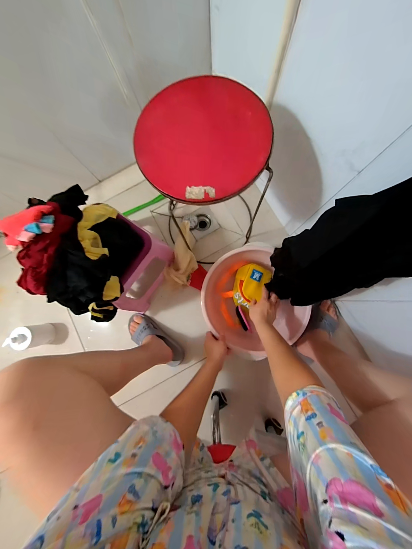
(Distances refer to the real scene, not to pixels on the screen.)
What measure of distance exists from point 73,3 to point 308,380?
0.964 meters

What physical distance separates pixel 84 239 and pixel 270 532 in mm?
577

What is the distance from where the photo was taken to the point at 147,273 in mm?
836

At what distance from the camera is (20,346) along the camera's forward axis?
704 millimetres

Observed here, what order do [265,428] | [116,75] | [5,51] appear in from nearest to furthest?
[5,51] < [116,75] < [265,428]

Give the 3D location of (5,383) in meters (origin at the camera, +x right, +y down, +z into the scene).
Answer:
(-0.301, 0.164, 0.289)

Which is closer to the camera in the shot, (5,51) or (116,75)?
(5,51)

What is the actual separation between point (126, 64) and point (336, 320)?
110.3cm

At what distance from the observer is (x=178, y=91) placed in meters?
0.402

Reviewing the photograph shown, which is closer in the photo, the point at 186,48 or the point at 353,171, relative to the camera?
the point at 353,171

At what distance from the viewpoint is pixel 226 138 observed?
395 mm

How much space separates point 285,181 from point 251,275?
34.7cm

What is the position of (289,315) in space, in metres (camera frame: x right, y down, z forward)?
(0.309, 0.153, 0.713)

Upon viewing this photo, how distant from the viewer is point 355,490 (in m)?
0.201

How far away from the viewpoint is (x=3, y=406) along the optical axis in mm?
279

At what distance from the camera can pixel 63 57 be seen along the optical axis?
50.5 cm

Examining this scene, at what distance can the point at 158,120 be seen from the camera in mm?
394

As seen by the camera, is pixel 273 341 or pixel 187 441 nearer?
pixel 187 441

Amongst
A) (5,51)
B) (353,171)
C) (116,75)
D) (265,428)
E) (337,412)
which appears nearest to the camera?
(337,412)

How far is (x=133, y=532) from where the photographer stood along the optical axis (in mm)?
209

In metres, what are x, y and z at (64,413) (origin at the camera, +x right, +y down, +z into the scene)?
(-0.234, 0.229, 0.318)

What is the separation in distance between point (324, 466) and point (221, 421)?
59.7cm

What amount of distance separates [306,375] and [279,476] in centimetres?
19.4
